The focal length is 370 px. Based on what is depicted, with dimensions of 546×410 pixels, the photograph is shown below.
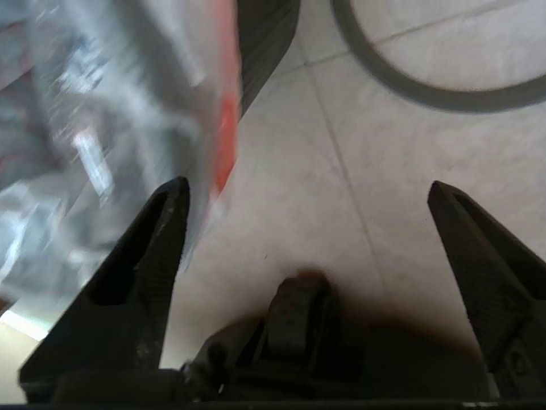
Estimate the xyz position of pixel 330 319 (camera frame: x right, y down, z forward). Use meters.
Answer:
(0.080, 0.160, 0.513)

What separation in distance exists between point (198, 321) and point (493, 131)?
0.61 meters

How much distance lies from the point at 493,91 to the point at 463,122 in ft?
0.12

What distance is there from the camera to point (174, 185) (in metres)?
0.11

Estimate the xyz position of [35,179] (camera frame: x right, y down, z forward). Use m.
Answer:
(-0.148, -0.016, 0.230)

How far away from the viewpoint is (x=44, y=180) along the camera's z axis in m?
0.23

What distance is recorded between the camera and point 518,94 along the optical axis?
0.32 meters

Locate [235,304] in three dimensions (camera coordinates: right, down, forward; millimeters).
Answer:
(-68, 178, 658)

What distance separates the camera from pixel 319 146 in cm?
41.1

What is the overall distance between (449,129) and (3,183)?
371mm

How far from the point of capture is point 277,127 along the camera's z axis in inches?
16.28

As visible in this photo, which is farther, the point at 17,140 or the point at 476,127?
the point at 476,127

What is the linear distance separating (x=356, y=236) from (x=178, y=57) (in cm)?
39.8

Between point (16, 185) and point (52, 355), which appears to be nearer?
point (52, 355)

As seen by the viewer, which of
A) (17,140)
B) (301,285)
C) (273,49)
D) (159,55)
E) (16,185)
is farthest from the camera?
(301,285)

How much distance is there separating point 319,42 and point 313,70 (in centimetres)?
2.6

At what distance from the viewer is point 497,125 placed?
339 mm

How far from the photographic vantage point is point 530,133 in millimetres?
334

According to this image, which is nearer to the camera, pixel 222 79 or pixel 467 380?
pixel 222 79

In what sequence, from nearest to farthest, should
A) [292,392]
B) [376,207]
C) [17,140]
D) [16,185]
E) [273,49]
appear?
[16,185] → [17,140] → [273,49] → [292,392] → [376,207]

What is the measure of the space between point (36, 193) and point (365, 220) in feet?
1.14

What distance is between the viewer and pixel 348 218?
0.46 m

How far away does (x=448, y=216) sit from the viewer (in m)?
0.11
